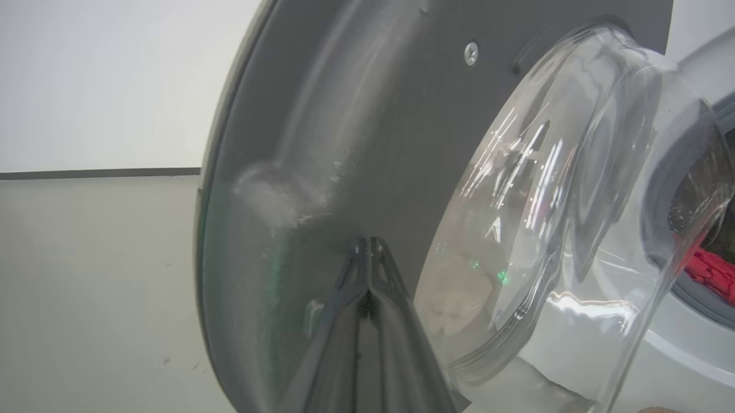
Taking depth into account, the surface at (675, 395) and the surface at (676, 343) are 0.088 meters apart.
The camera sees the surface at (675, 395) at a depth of 0.392 meters.
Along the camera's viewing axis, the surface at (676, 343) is 0.382 meters out.
